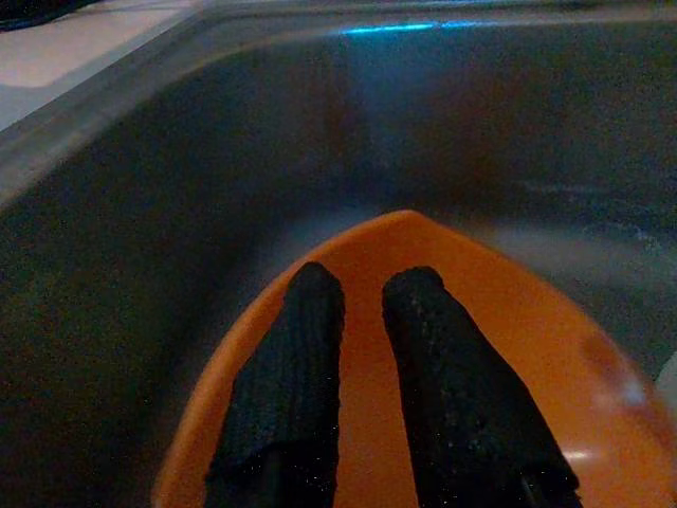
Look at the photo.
### Depth reading at the surface at (201, 322)? A rough figure will do.
257 millimetres.

### What distance separates the surface at (52, 303) from the camera? A rough figure will do.
167 millimetres.

### The surface at (639, 229) — depth? A rough figure will do.
293 millimetres.

### Depth-wise, the surface at (526, 23) or the surface at (482, 207): which comes first?
The surface at (526, 23).

### How far off is the surface at (463, 333) from whoever took this picture? A rough figure will do.
70 millimetres.

### i need the depth for the surface at (285, 357)
A rough figure will do.
66 millimetres.

### How far would I have to move to get from the surface at (52, 303) to the surface at (463, 333) in a straight line? A rough figure will do.
166 millimetres.

### Say how far the surface at (201, 322) is from the surface at (639, 229). A rough figure will do.
301 millimetres.

